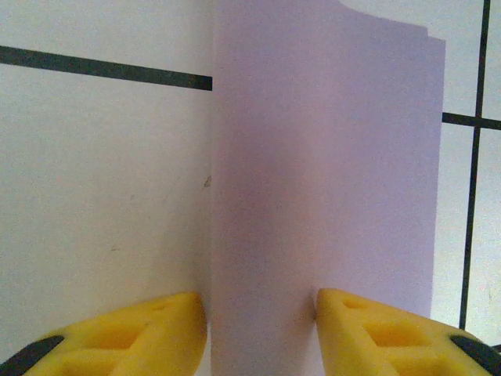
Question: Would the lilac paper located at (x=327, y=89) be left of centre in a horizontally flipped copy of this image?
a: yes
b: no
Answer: a

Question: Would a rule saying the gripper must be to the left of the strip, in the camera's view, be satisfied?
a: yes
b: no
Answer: b

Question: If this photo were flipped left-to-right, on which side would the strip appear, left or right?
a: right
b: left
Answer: a

